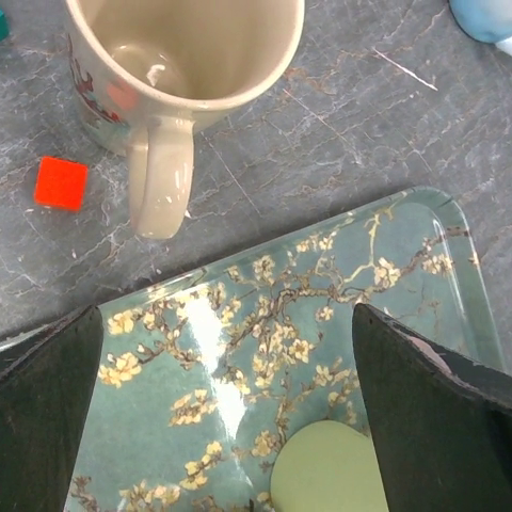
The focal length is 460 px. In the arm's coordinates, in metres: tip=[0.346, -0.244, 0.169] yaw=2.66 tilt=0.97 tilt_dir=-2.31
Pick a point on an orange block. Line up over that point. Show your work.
Orange block: at (62, 175)
Where the gripper would land: (147, 297)
Gap right in the image ~ -0.050 m
Gap up in the image ~ 0.069 m
Image right, in the arm's axes = (cos(yaw), sin(yaw)) = (cos(2.66), sin(2.66)) = (-0.886, 0.463)
Image up, in the arm's axes = (-sin(yaw), cos(yaw)) = (-0.463, -0.886)
Move = gap right * image right + gap up * image up = -0.050 * (-0.886, 0.463) + 0.069 * (-0.463, -0.886) = (0.012, -0.084) m
Goal = tip + move = (0.346, -0.244) + (0.012, -0.084) = (0.358, -0.328) m
Distance to move = sqrt(0.012**2 + (-0.084)**2) = 0.085 m
Lined up already (within 0.02 m)? 0.085 >= 0.02, so no
